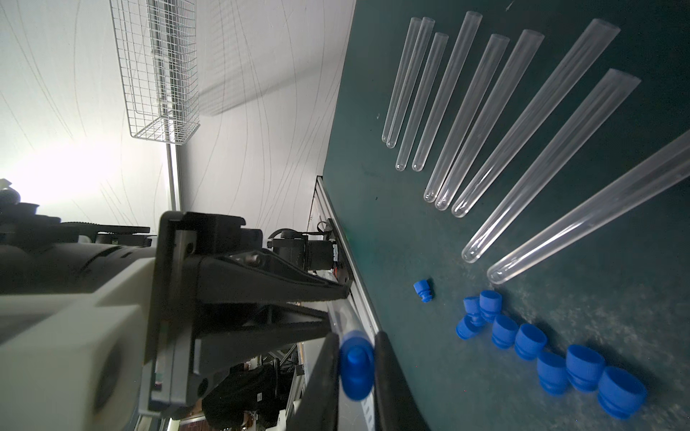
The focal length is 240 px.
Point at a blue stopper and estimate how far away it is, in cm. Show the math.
Location: (621, 395)
Edge pixels: (606, 412), (631, 374)
Span in pixels = √((631 − 606)² + (412 − 374)²) = 45 px
Real span ≈ 2.3 cm
Depth = focal length × real span ÷ span in pixels = 240 × 2.3 ÷ 45 = 12.3 cm
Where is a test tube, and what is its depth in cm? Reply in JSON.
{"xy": [600, 33], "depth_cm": 14.9}
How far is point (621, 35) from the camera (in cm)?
14.2
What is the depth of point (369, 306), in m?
0.391
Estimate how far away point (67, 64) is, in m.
0.498
